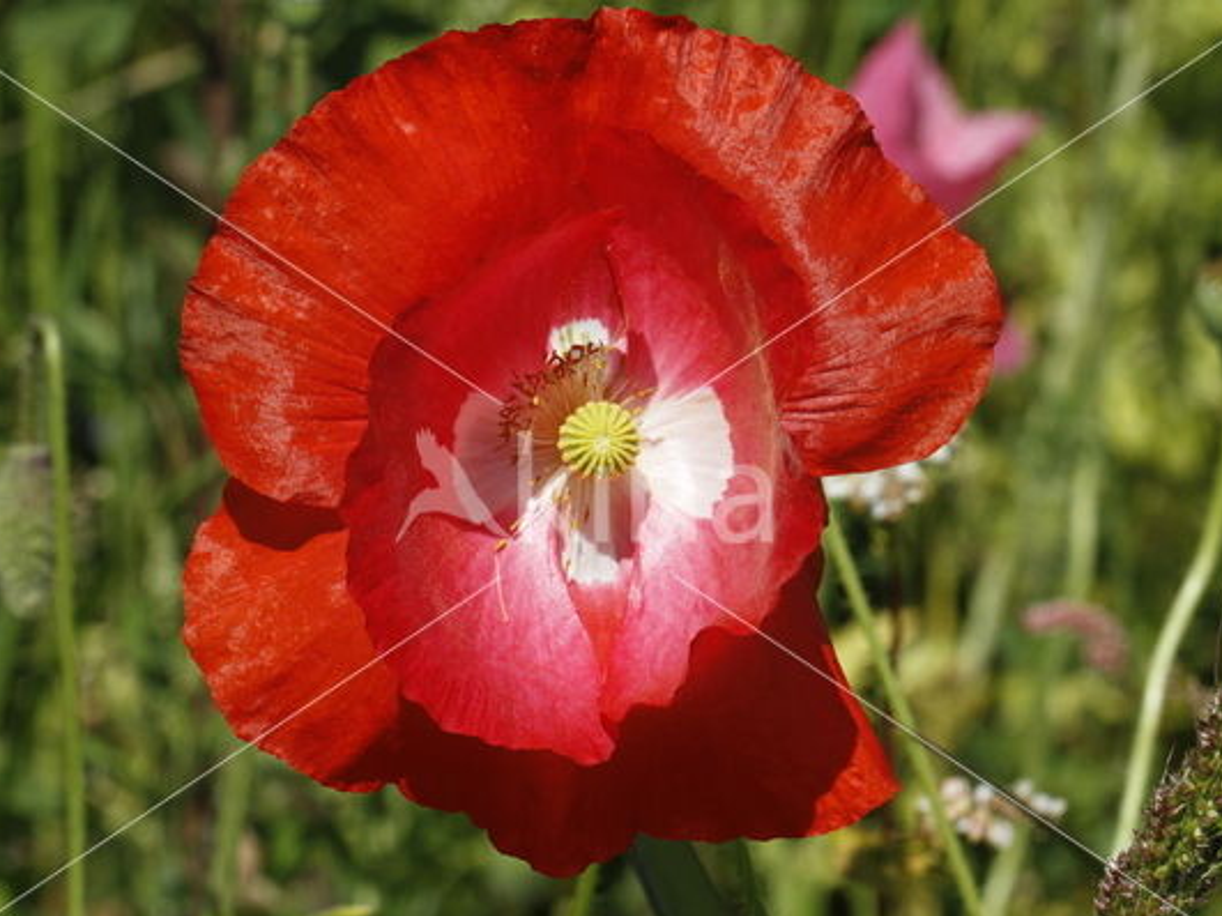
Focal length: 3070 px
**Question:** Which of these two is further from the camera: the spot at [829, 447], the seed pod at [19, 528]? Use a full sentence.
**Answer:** Ranking the spot at [829, 447] and the seed pod at [19, 528] by depth, the farther comes out as the seed pod at [19, 528].

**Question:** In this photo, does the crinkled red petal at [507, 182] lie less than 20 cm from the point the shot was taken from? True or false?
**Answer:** false

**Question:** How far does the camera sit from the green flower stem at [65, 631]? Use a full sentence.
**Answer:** The green flower stem at [65, 631] is at a depth of 33.7 cm.

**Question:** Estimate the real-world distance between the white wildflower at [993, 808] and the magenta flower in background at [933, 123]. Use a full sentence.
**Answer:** The segment joining the white wildflower at [993, 808] and the magenta flower in background at [933, 123] has a length of 17.5 cm.

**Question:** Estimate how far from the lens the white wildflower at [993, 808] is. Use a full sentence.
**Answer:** From the lens, the white wildflower at [993, 808] is about 35.9 cm away.

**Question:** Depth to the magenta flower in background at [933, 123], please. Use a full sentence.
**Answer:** In this image, the depth of the magenta flower in background at [933, 123] is roughly 50.4 cm.

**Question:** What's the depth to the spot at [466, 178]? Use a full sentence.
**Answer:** Looking through the camera, the spot at [466, 178] is about 30.1 cm away.

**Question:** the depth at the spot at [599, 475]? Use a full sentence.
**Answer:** The camera sees the spot at [599, 475] at a depth of 32.1 cm.

